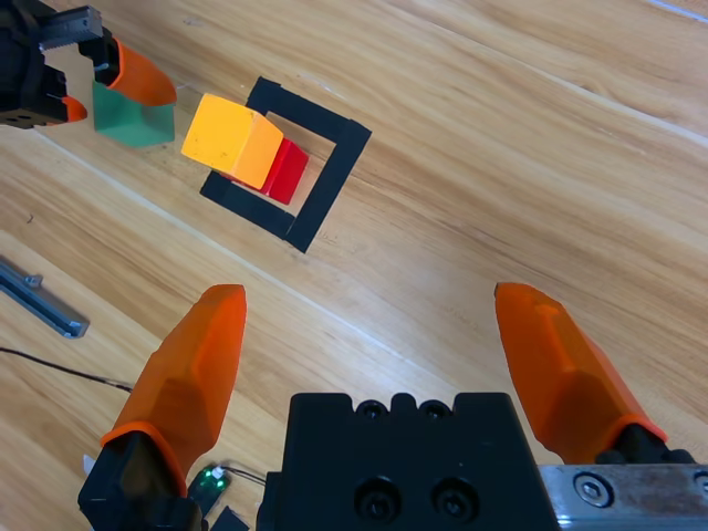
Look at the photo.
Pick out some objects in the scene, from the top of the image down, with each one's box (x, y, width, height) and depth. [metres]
black tape square: [200, 77, 172, 176]; 0.319 m
yellow block: [181, 94, 102, 95]; 0.253 m
red block: [259, 139, 50, 66]; 0.300 m

